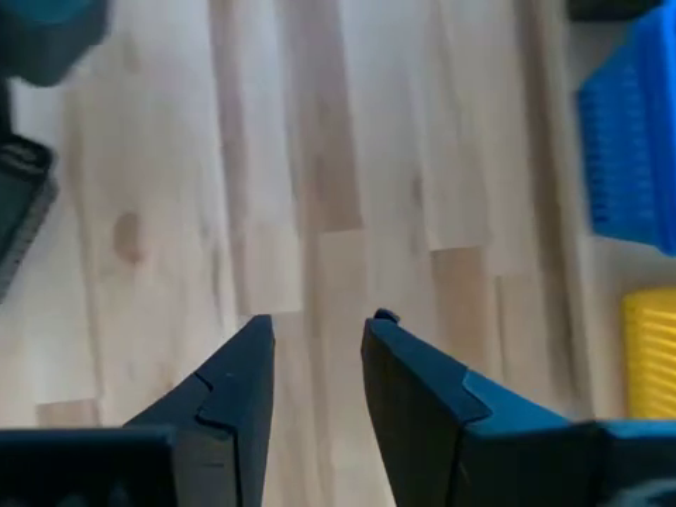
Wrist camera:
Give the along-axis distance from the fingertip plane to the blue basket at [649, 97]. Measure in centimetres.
13 cm
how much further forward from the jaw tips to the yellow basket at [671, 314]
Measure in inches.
4 in
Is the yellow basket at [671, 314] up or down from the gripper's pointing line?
down
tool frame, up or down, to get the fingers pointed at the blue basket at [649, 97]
up
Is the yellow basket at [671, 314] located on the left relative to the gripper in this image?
no
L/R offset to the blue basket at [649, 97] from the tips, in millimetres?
162 mm right
